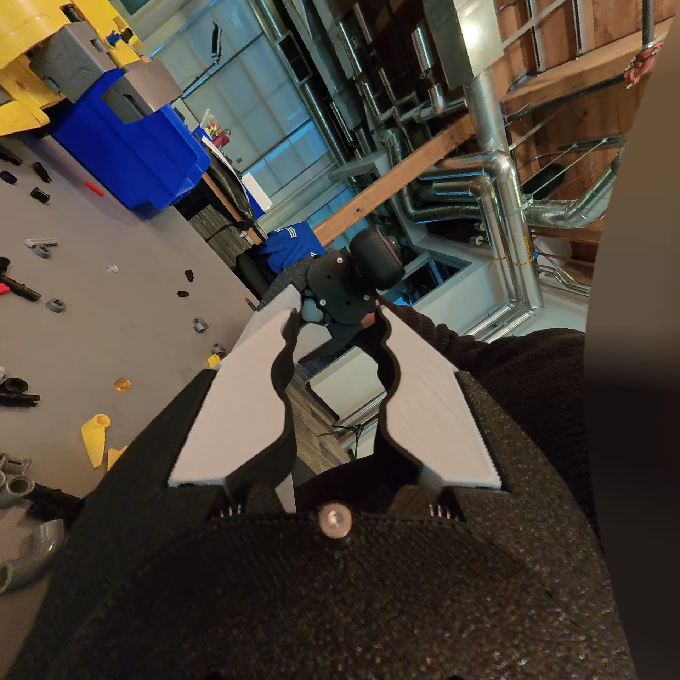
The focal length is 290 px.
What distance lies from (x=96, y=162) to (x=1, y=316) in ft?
0.847

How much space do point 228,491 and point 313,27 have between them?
568.6 centimetres

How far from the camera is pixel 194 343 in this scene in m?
0.271

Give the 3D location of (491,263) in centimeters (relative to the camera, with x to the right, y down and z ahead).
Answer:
(161.5, -81.8, 304.3)

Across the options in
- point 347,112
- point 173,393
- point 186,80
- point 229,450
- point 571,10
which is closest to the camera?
point 229,450

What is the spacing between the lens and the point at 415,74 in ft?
10.603

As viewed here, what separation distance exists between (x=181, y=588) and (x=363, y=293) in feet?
0.827

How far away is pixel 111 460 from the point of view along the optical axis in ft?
0.436

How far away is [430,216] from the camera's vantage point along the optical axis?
3.703m

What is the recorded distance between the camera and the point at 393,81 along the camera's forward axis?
140.81 inches

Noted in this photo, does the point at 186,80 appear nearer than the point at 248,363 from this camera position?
No

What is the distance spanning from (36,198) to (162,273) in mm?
106

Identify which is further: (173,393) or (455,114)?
(455,114)

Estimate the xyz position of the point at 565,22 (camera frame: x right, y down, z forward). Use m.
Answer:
(1.669, -2.347, 2.109)

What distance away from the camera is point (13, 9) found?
161 mm

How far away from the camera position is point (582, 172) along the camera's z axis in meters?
2.531

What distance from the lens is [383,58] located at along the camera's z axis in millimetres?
3518

